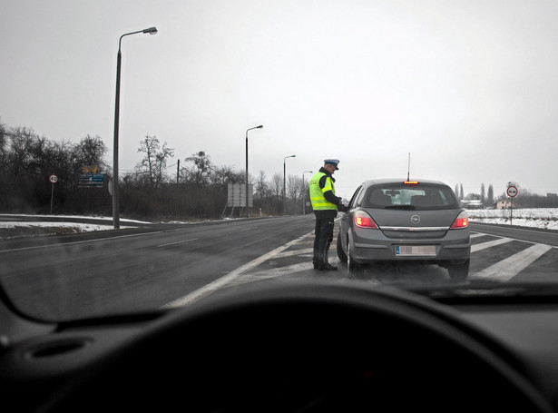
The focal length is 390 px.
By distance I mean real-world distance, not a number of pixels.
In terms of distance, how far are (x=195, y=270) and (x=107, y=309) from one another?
8.00 feet

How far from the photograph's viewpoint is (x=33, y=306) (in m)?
3.03

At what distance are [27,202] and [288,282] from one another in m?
25.2

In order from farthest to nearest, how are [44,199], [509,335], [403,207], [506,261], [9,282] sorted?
[44,199]
[506,261]
[403,207]
[9,282]
[509,335]

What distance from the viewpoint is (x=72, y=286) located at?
474cm

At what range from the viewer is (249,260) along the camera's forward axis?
730cm

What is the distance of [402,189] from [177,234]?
423 inches

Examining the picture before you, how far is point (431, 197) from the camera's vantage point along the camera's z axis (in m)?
5.38

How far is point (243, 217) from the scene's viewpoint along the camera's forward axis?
1665 inches

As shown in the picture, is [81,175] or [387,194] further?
[81,175]

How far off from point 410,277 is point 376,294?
15.7 feet

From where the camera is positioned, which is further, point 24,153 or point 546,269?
point 24,153

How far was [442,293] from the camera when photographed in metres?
2.38

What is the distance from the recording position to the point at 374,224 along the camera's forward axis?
5285 millimetres

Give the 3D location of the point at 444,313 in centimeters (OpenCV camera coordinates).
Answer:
(41, 27, 97)

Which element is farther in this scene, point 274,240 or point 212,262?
point 274,240

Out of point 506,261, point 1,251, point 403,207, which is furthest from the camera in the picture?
point 1,251

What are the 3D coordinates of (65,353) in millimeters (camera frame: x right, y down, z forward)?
(-819, 565, 1505)

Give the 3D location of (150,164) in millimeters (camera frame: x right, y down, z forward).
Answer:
(-15393, -4986, 46781)

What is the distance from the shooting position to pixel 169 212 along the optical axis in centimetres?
3184

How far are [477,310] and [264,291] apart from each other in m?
1.64

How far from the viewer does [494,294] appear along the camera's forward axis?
2312 millimetres

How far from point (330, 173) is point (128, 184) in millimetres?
24860
